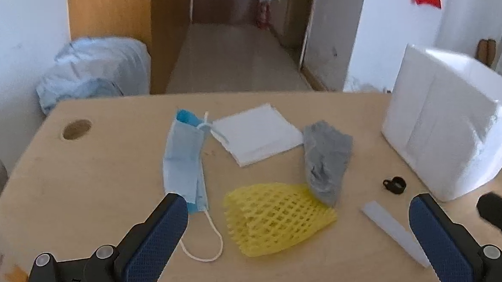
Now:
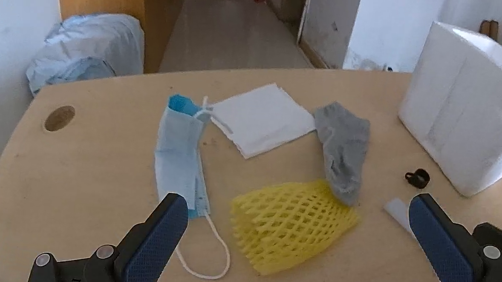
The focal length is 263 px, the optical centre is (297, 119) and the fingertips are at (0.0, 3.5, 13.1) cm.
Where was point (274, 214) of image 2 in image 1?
[258, 204]
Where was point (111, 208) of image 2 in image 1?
[123, 205]
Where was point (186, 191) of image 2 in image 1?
[188, 191]
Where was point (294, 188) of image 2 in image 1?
[278, 186]
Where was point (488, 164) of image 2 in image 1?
[459, 169]
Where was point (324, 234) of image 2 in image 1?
[302, 226]
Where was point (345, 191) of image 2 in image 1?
[323, 191]
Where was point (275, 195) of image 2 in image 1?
[261, 190]
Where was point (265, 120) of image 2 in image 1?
[259, 135]
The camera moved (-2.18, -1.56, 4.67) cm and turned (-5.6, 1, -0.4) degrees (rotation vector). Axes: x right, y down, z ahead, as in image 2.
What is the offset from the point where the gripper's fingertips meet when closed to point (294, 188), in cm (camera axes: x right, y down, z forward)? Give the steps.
Match in image 1: (278, 186)
Lens distortion: small
With the camera's turn undone = (278, 186) rotated by (5.6, -1, 0.4) degrees = (273, 159)
Disparity in y = 159 - 188 = -29 px
Pixels from centre = 159 - 119 = 40 px
Depth = (focal length * move down - pixels from centre * move ahead) / disparity = (263 * (-1.56) - 40 * 4.67) / (-29) = (-410.28 - 186.8) / (-29) = -597.08 / (-29) = 20.6 cm
Right of the camera = (x - centre x) * depth / focal length = (294 - 297) * 20.6 / 263 = -0.2 cm
Down from the camera = (y - centre y) * depth / focal length = (188 - 119) * 20.6 / 263 = 5.4 cm
From the fingertips = (right, down, depth) - fingertips = (-0.2, 5.4, 20.6) - (0.0, 3.5, 13.1) = (-0.2, 1.9, 7.5) cm
If I closed now, would that point be between the fingertips? no
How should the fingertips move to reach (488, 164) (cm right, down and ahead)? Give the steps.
Match in image 1: (459, 169)
Lens distortion: too large to triangulate
Depth by eye: about 23.7 cm
Right of the camera: about 21.5 cm
Down from the camera: about 5.1 cm
From the fingertips = (right, down, depth) - fingertips = (21.5, 5.1, 23.7) - (0.0, 3.5, 13.1) = (21.5, 1.6, 10.6) cm
If I closed now, would that point be between the fingertips? no
